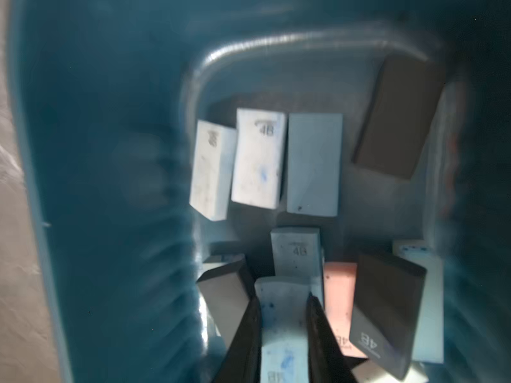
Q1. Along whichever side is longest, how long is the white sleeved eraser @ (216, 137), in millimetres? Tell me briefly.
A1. 46 millimeters or so.

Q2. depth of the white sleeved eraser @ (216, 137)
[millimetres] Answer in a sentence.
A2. I'd say 102 millimeters.

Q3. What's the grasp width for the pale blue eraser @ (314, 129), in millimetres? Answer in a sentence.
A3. I'd say 24 millimeters.

